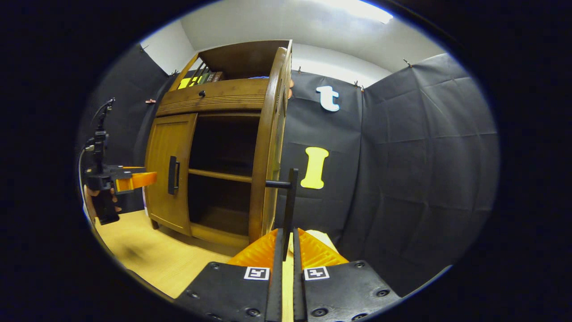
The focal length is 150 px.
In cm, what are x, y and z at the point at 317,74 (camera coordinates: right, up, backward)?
(27.9, 95.0, -107.1)

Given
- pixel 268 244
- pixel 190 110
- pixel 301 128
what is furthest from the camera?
pixel 301 128

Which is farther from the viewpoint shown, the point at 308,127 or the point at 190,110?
the point at 308,127

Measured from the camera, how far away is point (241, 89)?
1.351ft

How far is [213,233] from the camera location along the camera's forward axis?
45.6cm

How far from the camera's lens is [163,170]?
1.292ft

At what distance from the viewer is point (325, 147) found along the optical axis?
1.008 metres

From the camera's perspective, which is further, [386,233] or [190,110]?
[386,233]

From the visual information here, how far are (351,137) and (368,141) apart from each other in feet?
0.492

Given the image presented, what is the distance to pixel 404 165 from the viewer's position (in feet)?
1.943

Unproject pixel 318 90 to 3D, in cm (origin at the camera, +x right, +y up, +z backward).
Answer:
(26.0, 68.5, -101.1)

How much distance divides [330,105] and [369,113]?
319 millimetres

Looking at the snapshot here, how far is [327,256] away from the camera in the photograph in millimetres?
80

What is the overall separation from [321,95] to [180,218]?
1255 millimetres

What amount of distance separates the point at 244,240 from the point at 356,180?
2.950 ft

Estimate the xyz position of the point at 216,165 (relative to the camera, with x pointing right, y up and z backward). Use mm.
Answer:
(-395, -5, -730)

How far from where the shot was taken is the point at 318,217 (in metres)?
1.013

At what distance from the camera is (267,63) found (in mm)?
672

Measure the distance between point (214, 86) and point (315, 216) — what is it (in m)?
1.102

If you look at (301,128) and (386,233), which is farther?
(301,128)

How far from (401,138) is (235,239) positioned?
39.57 inches

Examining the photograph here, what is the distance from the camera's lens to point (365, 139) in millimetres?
957

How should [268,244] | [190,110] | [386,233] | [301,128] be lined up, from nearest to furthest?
[268,244], [190,110], [386,233], [301,128]
